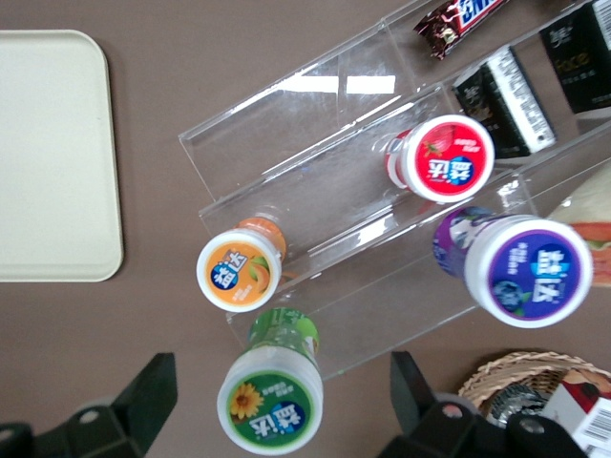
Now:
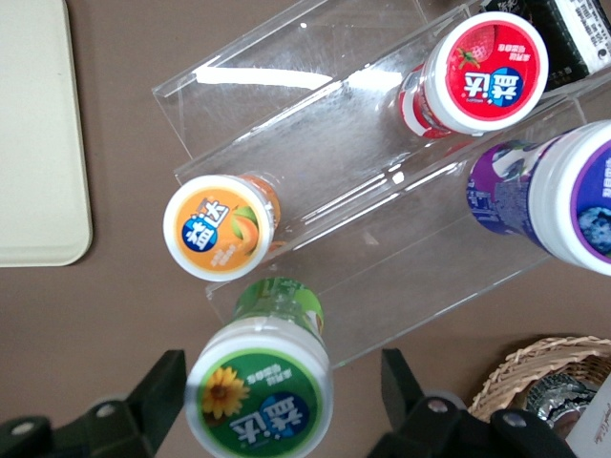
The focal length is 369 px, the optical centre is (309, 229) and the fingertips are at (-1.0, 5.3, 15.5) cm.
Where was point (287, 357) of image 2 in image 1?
[290, 377]
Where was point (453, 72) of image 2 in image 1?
[420, 158]
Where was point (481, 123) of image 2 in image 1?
[442, 197]
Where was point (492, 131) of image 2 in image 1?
[450, 202]
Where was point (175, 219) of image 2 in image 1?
[205, 264]
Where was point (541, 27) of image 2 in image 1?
[496, 115]
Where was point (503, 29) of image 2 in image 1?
[459, 128]
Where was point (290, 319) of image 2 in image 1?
[293, 347]
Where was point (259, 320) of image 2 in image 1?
[270, 349]
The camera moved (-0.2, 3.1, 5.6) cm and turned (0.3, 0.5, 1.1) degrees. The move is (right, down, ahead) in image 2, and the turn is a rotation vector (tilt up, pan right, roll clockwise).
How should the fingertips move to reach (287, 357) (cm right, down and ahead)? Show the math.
Same point in image 1: (290, 377)
Lens distortion: small
Corrected for the turn = (290, 377) rotated by (-0.3, -0.5, -1.1) degrees = (290, 380)
Shift in y = 380 − 357 = 23 px
Pixels from centre = 380 − 229 = 151 px
Depth = (focal length × move down − pixels from centre × move ahead) / shift = (369 × 3.1 − 151 × 5.6) / 23 = (1143.9 − 845.6) / 23 = 298.3 / 23 = 13.0 cm
Right of the camera = (x − centre x) × depth / focal length = (287 − 309) × 13.0 / 369 = -0.8 cm
Down from the camera = (y − centre y) × depth / focal length = (357 − 229) × 13.0 / 369 = 4.5 cm
Offset = (right, down, depth) − fingertips = (-0.8, 4.5, 13.0) − (-1.0, 5.3, 15.5) = (0.2, -0.8, -2.5) cm
If I closed now, would that point be between the fingertips? maybe
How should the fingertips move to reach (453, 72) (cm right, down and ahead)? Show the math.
Same point in image 1: (420, 158)
Lens distortion: small
Corrected for the turn = (420, 158) rotated by (-0.3, -0.5, -1.1) degrees = (415, 158)
Shift in y = 158 − 72 = 86 px
Pixels from centre = 158 − 229 = -71 px
Depth = (focal length × move down − pixels from centre × move ahead) / shift = (369 × 3.1 − (-71) × 5.6) / 86 = (1143.9 − (-397.6)) / 86 = 1541.5 / 86 = 17.9 cm
Right of the camera = (x − centre x) × depth / focal length = (453 − 309) × 17.9 / 369 = 7.0 cm
Down from the camera = (y − centre y) × depth / focal length = (72 − 229) × 17.9 / 369 = -7.6 cm
Offset = (right, down, depth) − fingertips = (7.0, -7.6, 17.9) − (-1.0, 5.3, 15.5) = (8.0, -12.9, 2.4) cm
If I closed now, would that point be between the fingertips? no
